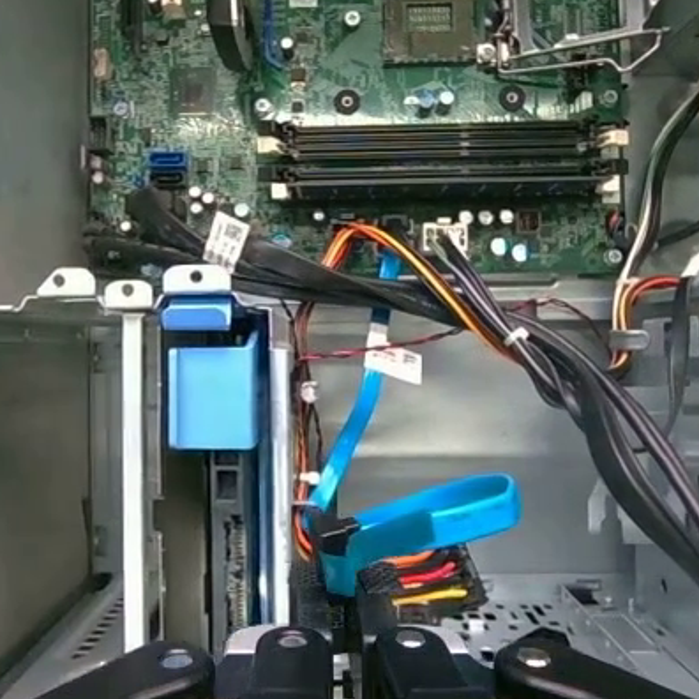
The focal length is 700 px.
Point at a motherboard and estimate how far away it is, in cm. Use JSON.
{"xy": [308, 67], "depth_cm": 32.3}
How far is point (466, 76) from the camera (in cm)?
32.0
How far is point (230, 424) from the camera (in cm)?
17.9
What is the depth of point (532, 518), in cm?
32.9
